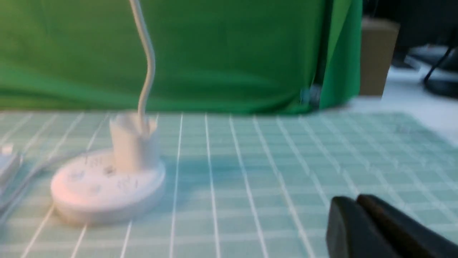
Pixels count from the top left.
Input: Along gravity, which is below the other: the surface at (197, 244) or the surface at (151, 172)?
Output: the surface at (197, 244)
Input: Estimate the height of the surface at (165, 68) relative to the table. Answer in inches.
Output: about 3.3 inches
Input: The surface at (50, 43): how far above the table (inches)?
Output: about 4.9 inches
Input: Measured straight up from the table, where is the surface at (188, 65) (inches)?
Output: about 3.6 inches
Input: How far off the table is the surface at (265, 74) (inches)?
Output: about 3.1 inches
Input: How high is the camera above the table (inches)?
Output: about 10.2 inches
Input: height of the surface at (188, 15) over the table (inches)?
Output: about 7.2 inches
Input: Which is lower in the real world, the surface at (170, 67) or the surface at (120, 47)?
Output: the surface at (170, 67)
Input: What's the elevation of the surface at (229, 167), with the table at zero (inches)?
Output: about 0.0 inches
